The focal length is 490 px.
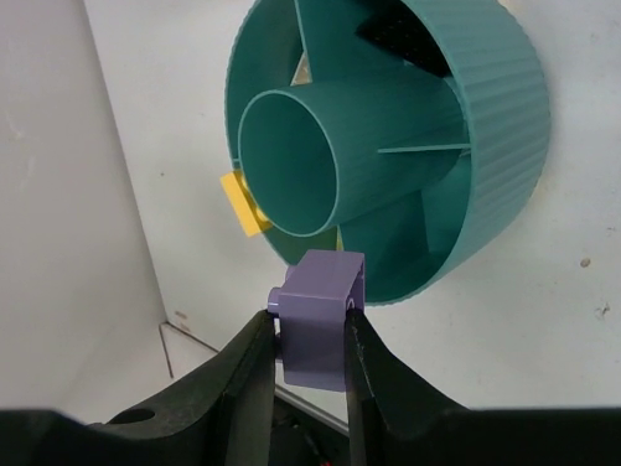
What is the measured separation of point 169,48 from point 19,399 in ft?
1.476

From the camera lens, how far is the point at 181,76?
17.99 inches

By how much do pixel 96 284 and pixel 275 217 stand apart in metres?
0.488

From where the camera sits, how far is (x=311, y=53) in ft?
0.692

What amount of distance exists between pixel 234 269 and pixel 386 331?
19.4 centimetres

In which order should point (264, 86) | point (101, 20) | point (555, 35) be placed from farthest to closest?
point (101, 20)
point (264, 86)
point (555, 35)

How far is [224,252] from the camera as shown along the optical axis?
506mm

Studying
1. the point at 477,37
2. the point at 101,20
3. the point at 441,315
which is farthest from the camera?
the point at 101,20

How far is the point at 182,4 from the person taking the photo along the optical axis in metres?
0.419

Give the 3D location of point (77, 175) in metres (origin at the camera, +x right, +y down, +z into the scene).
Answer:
(-0.278, -0.068, 0.598)

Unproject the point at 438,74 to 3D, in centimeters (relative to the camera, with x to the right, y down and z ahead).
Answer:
(6.2, -7.6, 23.8)

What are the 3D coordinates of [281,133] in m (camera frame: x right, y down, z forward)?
(-0.013, -0.047, 0.235)

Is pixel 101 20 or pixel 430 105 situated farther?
pixel 101 20

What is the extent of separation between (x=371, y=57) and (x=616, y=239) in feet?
0.482

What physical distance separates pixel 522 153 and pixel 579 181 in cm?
5.8

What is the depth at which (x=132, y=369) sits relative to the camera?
690 millimetres

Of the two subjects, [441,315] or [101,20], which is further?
[101,20]

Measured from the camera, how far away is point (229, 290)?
528mm

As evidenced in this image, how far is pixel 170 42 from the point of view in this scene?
0.452m

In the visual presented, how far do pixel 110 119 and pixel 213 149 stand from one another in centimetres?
22.9

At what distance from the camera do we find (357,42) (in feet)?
0.749

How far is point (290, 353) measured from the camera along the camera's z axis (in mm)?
142
